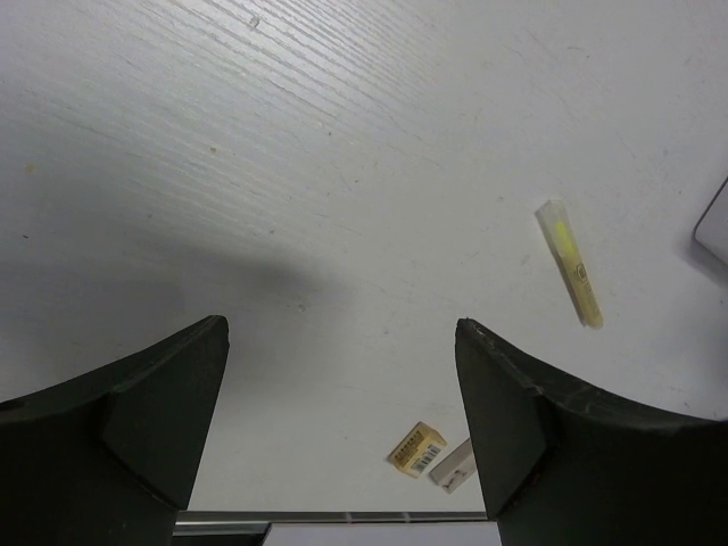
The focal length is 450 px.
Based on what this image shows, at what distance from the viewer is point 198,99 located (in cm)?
16.8

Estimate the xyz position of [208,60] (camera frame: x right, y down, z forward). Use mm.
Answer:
(-54, -80, 164)

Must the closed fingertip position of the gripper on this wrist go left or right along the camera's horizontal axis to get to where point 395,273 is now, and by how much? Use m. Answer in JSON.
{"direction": "right", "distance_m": 0.027}

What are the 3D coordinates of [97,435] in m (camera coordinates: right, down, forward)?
(-0.045, 0.027, 0.077)

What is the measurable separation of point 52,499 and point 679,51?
1.136ft

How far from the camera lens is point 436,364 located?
10.94 inches

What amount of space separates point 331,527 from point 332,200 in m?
0.220

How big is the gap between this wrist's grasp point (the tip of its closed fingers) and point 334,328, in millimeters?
87

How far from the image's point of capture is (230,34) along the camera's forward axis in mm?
164

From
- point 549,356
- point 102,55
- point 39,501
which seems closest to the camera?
point 39,501

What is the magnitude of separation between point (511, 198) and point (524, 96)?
0.176 feet

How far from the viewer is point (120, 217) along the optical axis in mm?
173

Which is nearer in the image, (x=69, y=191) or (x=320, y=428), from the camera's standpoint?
(x=69, y=191)

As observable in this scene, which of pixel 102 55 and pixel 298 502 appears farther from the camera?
pixel 298 502

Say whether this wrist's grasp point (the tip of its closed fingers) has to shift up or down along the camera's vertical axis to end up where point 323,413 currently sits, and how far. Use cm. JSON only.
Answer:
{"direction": "down", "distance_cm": 6.1}

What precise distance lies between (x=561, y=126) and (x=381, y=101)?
113 millimetres

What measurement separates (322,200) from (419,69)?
72 millimetres

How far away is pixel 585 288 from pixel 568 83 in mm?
134

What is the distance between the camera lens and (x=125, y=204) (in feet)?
0.563

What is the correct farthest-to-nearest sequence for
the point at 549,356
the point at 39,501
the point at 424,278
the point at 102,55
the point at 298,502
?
the point at 549,356 → the point at 298,502 → the point at 424,278 → the point at 102,55 → the point at 39,501

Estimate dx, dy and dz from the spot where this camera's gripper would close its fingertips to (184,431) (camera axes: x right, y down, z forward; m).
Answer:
(-0.039, 0.023, -0.034)

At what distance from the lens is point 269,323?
0.218 meters

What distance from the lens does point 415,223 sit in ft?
0.755

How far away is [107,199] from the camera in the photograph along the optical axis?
168 millimetres

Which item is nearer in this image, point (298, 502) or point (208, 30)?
point (208, 30)

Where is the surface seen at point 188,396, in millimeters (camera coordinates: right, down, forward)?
(-44, 31, 117)

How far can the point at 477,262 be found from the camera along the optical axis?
0.846 feet
